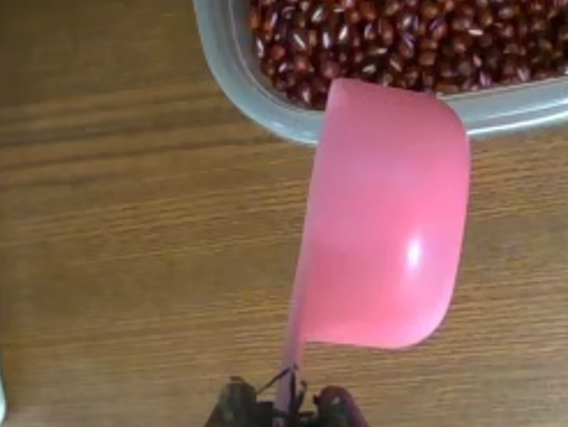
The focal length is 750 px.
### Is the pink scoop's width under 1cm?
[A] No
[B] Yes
[A]

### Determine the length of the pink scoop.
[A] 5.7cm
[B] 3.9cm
[B]

